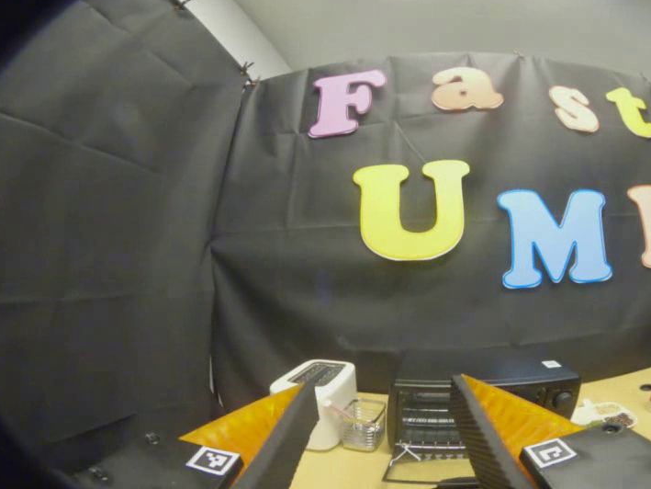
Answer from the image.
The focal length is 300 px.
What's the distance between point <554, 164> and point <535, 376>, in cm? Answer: approx 74.5 centimetres
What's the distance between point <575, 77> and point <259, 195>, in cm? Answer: approx 143.6 centimetres
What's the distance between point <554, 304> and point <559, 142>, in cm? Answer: approx 61.7 centimetres
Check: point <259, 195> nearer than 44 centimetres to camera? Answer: no
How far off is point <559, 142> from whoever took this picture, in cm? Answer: 69.3 centimetres, roughly.
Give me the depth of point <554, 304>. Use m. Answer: About 0.613 metres from the camera.
